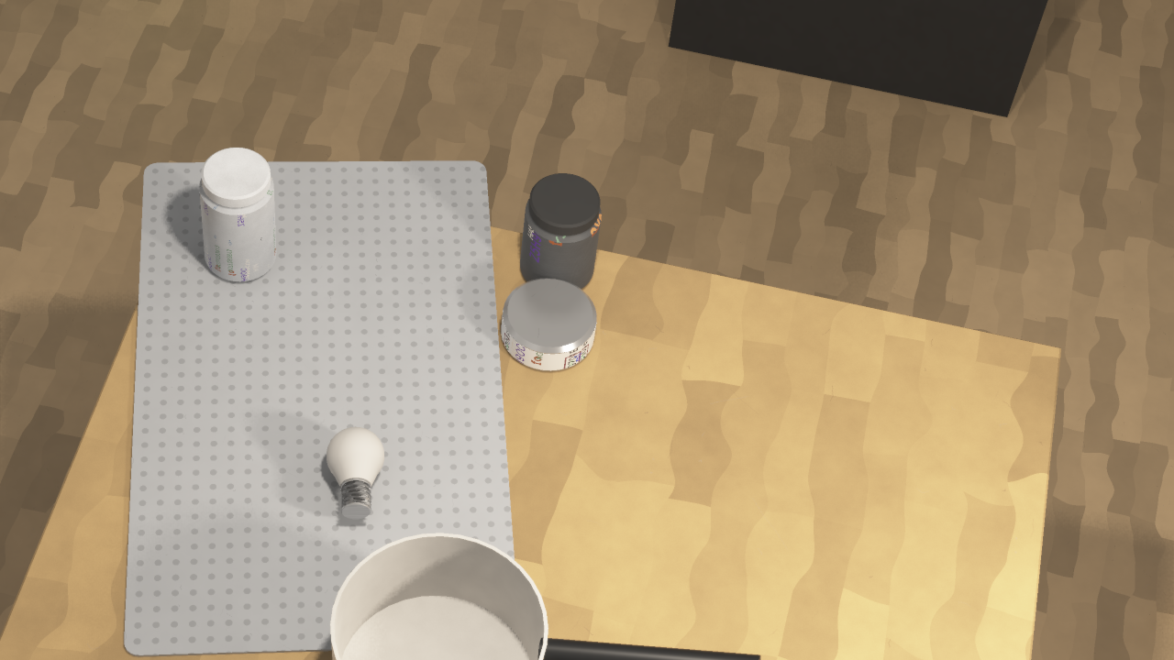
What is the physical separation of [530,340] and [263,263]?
0.839ft

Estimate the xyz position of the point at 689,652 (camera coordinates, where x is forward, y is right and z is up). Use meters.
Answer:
(1.774, 0.079, -0.249)

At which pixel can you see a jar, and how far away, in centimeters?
[561,230], 203.9 centimeters

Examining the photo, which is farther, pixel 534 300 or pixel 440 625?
pixel 534 300

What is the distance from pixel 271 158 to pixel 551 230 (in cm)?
105.5

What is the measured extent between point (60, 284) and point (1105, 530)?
4.339ft

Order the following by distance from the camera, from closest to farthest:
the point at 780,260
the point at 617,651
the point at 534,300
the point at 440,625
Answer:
the point at 617,651 → the point at 440,625 → the point at 534,300 → the point at 780,260

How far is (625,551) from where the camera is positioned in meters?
1.960

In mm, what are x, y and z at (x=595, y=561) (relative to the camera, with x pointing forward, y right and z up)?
(1952, 7, -197)

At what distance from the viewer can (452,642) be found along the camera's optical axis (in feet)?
6.189

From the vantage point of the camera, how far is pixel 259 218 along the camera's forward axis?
6.642 ft

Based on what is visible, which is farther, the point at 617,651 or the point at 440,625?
the point at 440,625

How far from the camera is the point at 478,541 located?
1840 millimetres

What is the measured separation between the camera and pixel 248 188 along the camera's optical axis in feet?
6.566

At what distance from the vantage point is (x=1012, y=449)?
6.752 ft

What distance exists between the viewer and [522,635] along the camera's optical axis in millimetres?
1885

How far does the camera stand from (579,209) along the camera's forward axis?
204.7cm

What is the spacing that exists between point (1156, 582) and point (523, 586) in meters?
1.167
